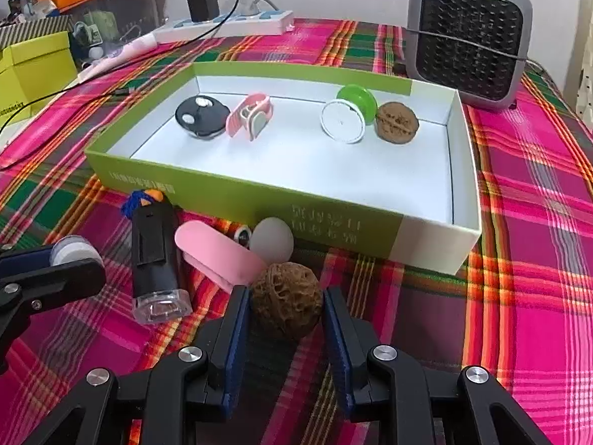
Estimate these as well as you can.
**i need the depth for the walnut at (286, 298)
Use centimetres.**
Approximately 10.8 centimetres

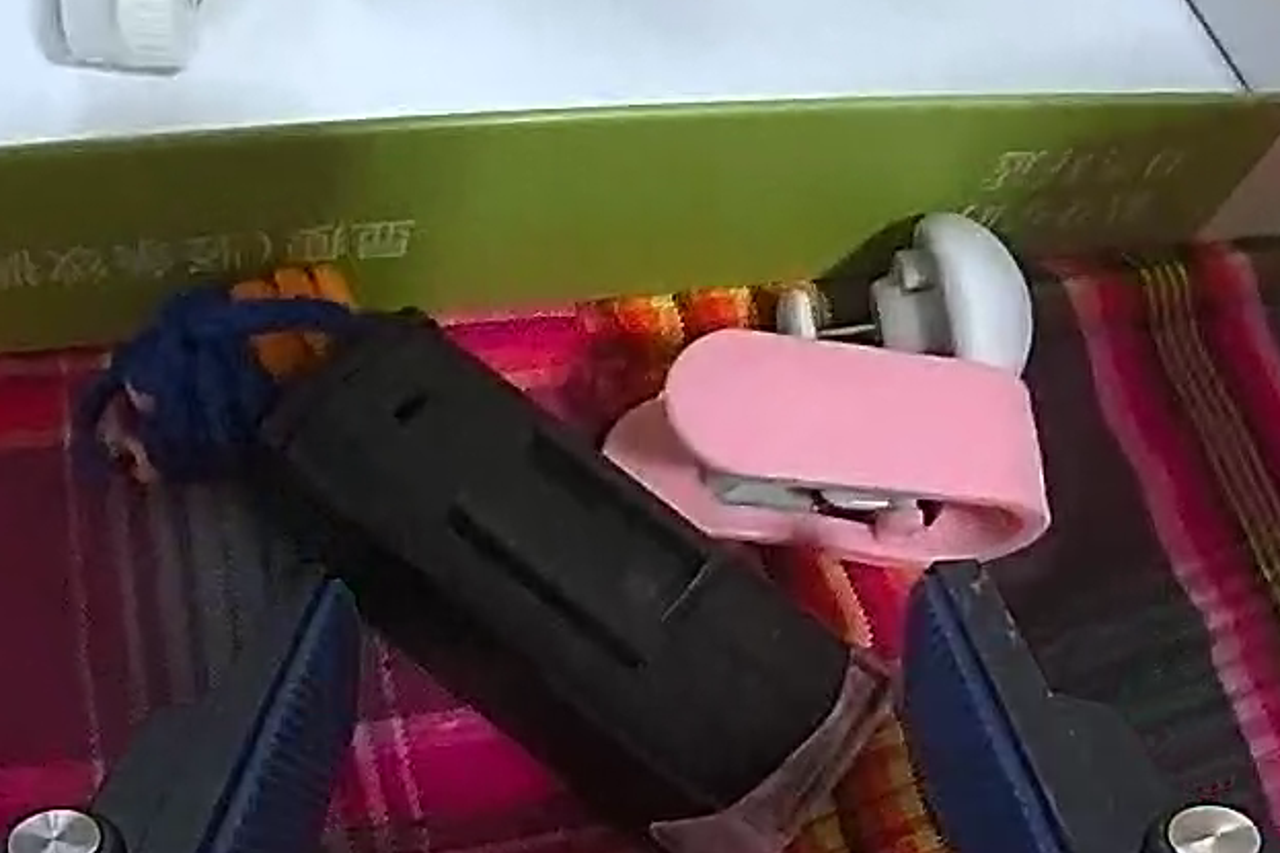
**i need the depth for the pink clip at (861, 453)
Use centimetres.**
Approximately 12.9 centimetres

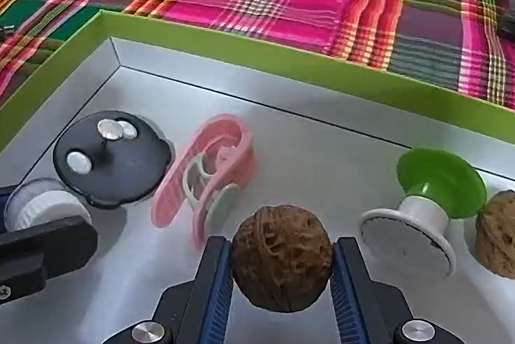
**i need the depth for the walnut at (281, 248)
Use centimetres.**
Approximately 10.9 centimetres

